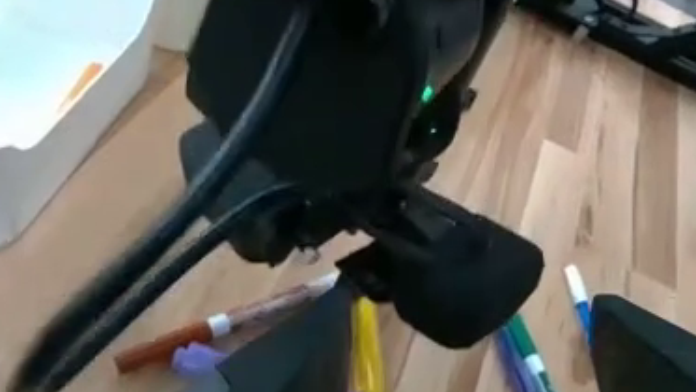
Q1. Should the robot shift its gripper right or left to make more space between the gripper and the yellow marker @ column 368, row 348?
[A] right
[B] left
A1. [A] right

Q2. Considering only down and up in the image, which one backs the gripper off from the yellow marker @ column 368, row 348?
[A] down
[B] up
A2. [B] up

Q3. Is it true that advancing the gripper 40 centimetres would make its fingertips overshoot the yellow marker @ column 368, row 348?
[A] No
[B] Yes
A3. [B] Yes

